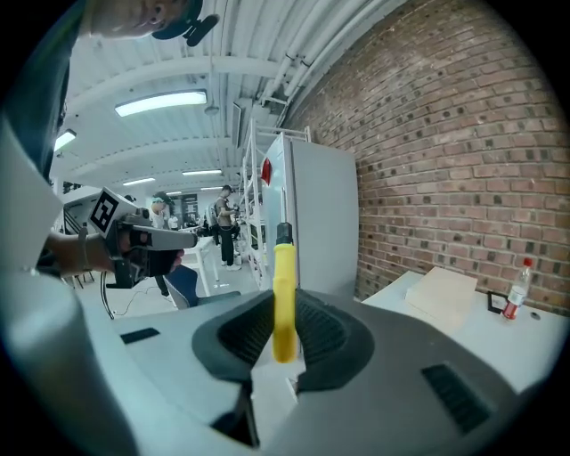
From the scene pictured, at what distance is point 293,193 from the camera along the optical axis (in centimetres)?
66.3

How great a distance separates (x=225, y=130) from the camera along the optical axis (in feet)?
7.616

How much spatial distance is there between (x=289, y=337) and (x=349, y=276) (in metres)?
0.948

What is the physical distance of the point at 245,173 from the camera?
1.942 m

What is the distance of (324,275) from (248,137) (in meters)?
2.613

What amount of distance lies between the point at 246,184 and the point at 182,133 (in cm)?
198.8

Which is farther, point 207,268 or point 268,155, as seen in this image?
point 207,268

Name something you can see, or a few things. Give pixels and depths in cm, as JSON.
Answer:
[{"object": "screwdriver", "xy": [283, 298], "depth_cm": 10.6}]

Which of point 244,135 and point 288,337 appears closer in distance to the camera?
point 288,337

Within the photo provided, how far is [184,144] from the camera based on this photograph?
2.317 meters

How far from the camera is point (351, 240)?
849mm

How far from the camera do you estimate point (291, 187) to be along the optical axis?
0.656 m

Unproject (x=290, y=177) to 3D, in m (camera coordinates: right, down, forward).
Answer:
(0.035, -0.243, 0.648)

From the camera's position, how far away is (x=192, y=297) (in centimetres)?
88.7

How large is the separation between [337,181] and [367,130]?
0.465 m

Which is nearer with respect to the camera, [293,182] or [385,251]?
[293,182]

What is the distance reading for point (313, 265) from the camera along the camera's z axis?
2.449 feet

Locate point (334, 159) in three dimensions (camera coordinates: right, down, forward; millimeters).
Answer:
(311, -408, 747)
